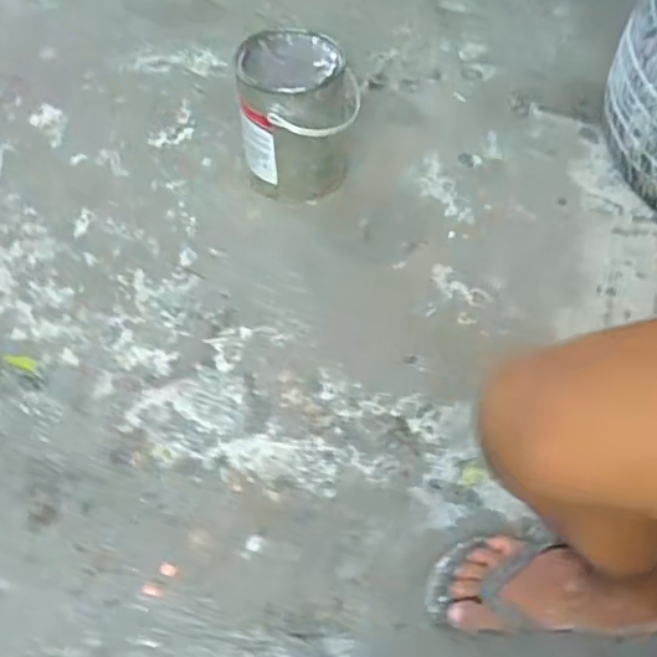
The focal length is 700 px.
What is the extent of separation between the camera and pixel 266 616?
2.523 ft

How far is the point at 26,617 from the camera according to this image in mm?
777

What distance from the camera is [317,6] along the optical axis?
1.485 m

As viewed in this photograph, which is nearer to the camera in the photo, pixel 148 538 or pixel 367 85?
pixel 148 538

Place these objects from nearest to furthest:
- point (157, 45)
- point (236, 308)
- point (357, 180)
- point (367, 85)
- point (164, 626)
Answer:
point (164, 626)
point (236, 308)
point (357, 180)
point (367, 85)
point (157, 45)

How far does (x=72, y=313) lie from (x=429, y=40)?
0.877 m

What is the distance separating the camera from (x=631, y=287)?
1.052 meters

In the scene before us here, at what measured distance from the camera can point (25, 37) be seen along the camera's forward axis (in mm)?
1450

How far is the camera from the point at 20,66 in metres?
1.403

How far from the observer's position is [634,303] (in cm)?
102.1

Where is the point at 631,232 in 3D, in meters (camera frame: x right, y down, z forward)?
(0.481, -0.150, 1.106)

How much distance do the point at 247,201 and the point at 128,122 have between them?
377 millimetres

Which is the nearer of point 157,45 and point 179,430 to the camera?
point 179,430

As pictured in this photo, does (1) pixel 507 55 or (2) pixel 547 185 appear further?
(1) pixel 507 55

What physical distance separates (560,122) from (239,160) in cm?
57.3

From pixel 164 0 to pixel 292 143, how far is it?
2.460 feet

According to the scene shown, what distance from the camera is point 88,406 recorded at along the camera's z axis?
0.937 meters

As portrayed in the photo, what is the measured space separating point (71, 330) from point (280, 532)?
0.434m

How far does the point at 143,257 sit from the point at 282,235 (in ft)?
0.720

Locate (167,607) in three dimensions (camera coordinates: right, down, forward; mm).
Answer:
(-182, 316, 774)

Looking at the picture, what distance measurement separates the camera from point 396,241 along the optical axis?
110.4 centimetres

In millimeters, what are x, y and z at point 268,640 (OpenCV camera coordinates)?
(-66, 345, 752)

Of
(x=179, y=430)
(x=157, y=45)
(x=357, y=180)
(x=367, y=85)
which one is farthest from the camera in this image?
(x=157, y=45)
